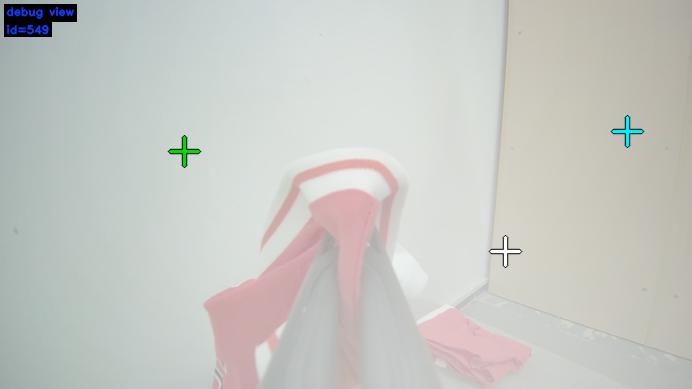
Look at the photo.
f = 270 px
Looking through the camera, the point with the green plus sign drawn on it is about 44.4 centimetres away.
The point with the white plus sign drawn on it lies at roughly 117.9 centimetres from the camera.
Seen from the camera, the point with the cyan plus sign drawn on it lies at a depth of 75.3 centimetres.
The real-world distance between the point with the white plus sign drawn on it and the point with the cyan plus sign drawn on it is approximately 62.9 centimetres.
